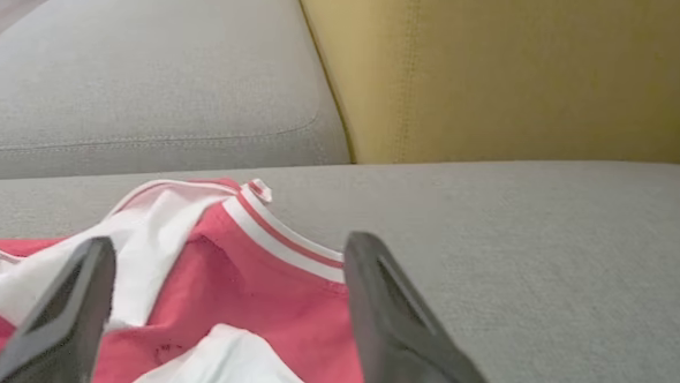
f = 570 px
What depth would a depth sensor at the camera report for the spot at pixel <228, 129>? In cm, please. Answer: Approx. 59.5 cm.
Tell me how far into the scene the spot at pixel <173, 377> sits, measured from the camera. In cm, please. Answer: Approx. 22.0 cm.
the spot at pixel <572, 145> further than 100 cm from cam
Yes or no? Answer: No.
What's the distance from my viewpoint to the spot at pixel <359, 218>? In cm, please. Answer: Approx. 37.3 cm.
